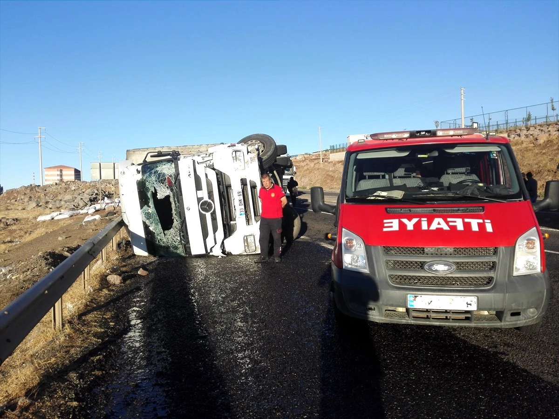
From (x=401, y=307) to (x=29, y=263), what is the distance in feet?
32.0

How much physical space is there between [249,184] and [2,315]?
631 centimetres

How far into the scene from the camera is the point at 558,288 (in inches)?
249

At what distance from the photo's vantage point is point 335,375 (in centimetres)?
390

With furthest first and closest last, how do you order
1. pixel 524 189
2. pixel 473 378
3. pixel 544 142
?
pixel 544 142 > pixel 524 189 > pixel 473 378

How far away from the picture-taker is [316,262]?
8680mm

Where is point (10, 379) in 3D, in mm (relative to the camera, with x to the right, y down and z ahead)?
(-2190, 1380, 3902)

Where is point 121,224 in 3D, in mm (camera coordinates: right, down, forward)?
(-3750, 349, 11422)

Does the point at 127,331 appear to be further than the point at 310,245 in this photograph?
No

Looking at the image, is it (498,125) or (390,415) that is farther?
(498,125)

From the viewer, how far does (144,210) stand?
31.1 feet

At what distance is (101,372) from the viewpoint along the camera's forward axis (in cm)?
411

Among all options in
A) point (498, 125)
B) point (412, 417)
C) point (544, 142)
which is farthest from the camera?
point (498, 125)

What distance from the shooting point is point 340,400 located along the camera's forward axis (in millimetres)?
3473

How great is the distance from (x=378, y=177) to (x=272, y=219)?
12.1 ft

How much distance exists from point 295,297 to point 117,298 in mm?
2493

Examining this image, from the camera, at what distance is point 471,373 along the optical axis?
153 inches

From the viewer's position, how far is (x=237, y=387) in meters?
3.76

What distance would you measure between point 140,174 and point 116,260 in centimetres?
188

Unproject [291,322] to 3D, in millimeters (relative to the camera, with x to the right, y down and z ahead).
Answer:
(136, 1240, 5273)

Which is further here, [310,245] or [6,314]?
[310,245]

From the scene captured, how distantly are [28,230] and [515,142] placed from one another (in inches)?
1626

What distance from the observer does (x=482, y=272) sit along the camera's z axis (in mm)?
4188
